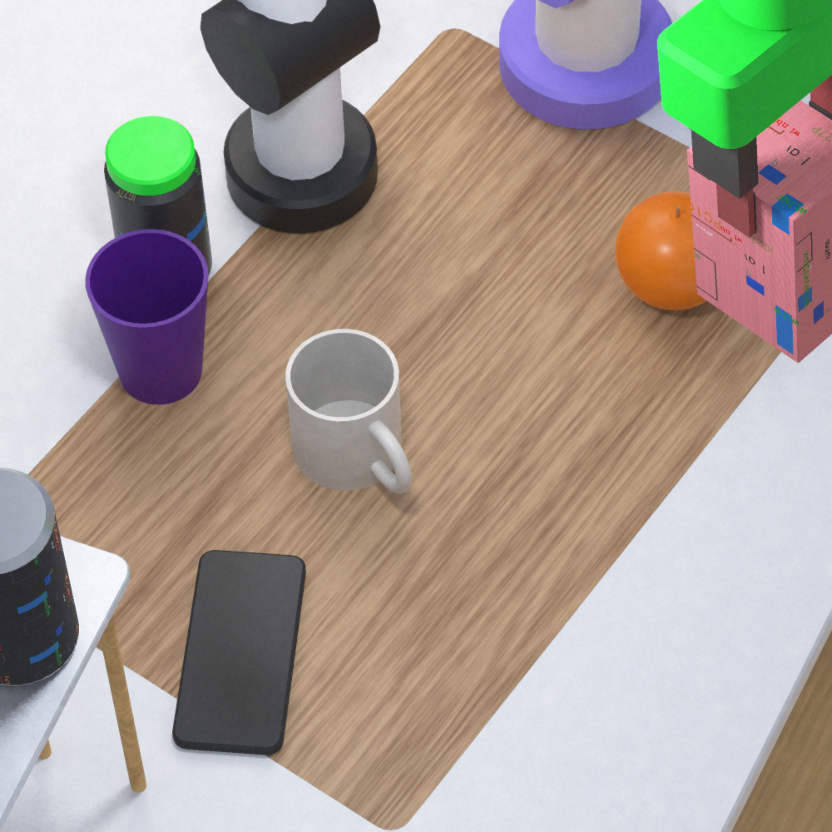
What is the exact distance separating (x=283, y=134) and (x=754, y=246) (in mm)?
501

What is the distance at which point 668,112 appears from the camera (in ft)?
5.11

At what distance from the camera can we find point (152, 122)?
78.81 inches

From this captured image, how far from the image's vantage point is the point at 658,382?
2033 mm

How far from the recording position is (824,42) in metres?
1.54

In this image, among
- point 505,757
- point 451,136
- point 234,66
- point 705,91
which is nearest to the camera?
point 705,91

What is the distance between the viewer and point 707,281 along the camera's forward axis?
1.71 m

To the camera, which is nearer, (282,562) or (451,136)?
(282,562)

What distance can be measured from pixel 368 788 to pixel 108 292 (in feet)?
1.24

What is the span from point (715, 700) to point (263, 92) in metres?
0.49

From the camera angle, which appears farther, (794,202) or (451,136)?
(451,136)

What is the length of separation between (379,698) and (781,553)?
0.907ft

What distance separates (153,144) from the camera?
1.99 metres

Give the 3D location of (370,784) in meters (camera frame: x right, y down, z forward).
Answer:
(-0.028, 0.225, 1.866)

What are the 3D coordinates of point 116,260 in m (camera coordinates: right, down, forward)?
(-0.195, -0.101, 1.990)

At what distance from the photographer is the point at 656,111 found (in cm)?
216.7

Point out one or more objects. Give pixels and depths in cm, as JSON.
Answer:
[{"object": "cup", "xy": [148, 294], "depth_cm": 202.5}, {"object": "box", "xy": [785, 242], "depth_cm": 161.6}]

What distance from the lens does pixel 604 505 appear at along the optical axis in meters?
1.98
